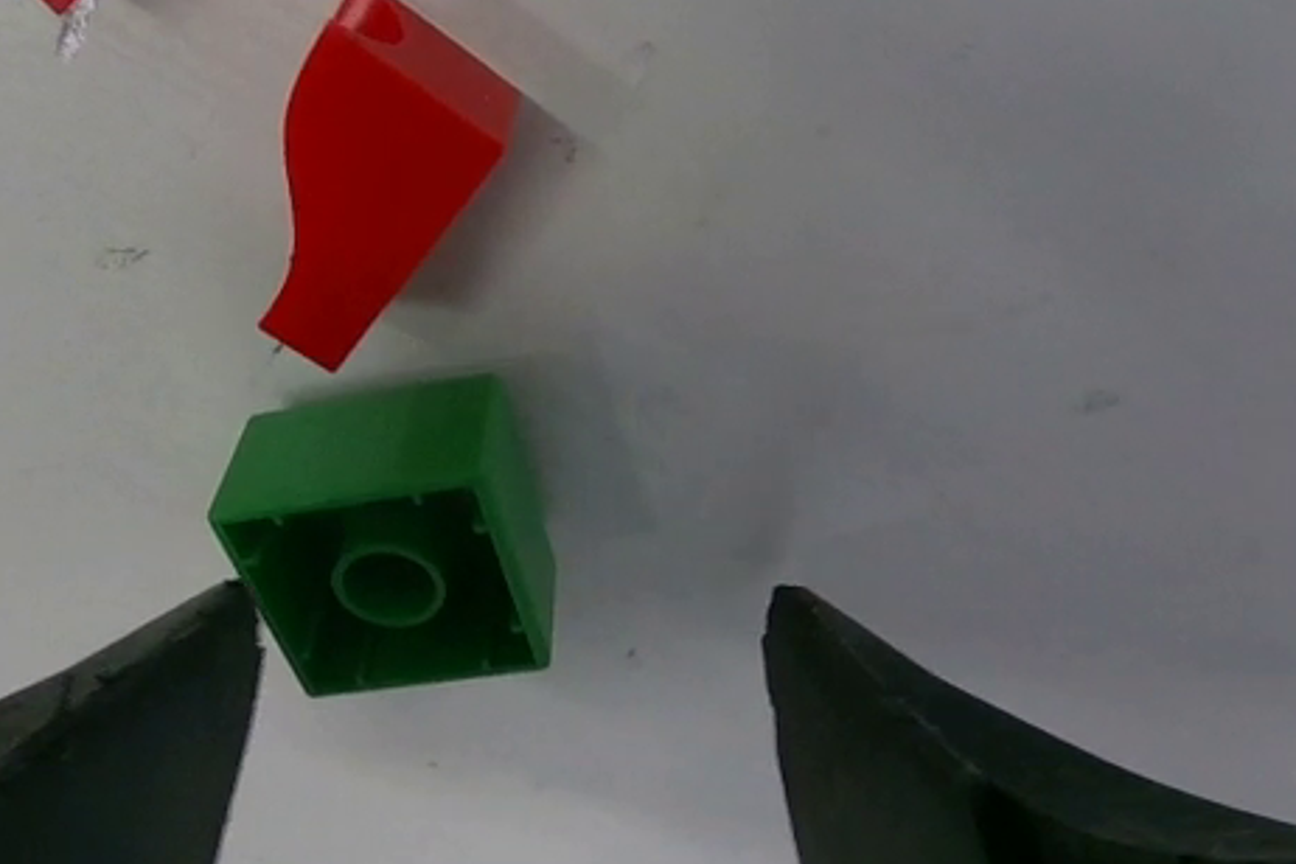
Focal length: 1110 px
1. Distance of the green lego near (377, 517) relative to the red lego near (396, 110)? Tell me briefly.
Around 4.6 centimeters.
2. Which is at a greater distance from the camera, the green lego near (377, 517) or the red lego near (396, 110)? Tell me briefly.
the green lego
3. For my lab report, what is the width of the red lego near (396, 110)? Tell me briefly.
Probably around 1.7 centimeters.
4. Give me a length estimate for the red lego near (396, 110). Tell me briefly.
My estimate is 3.3 centimeters.
